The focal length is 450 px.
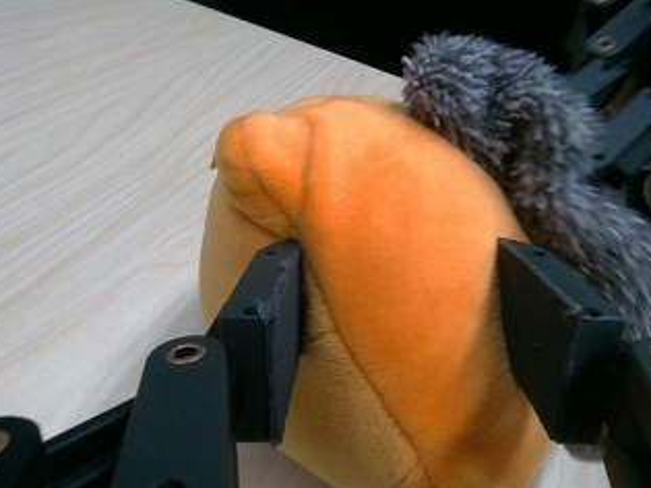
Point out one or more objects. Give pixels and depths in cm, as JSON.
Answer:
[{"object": "soft orange plush", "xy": [387, 307], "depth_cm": 8.8}]

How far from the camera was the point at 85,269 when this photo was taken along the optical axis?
0.222 meters

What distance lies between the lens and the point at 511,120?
0.364ft

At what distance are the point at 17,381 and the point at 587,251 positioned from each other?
0.204m

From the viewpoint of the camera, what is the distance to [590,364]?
67 mm

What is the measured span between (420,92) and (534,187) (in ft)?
0.124

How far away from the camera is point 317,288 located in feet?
0.306

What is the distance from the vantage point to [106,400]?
0.587 feet

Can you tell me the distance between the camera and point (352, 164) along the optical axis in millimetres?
95

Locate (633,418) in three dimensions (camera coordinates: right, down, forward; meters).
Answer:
(0.045, 0.025, 0.061)

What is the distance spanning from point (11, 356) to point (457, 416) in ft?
0.592

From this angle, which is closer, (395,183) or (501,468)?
(501,468)

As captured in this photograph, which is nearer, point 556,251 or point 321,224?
point 321,224

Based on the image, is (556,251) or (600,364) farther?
(556,251)

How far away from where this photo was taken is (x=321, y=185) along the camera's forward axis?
93 mm

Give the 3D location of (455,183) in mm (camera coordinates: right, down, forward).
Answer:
(32, -15, 109)

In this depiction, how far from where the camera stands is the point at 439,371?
86 millimetres
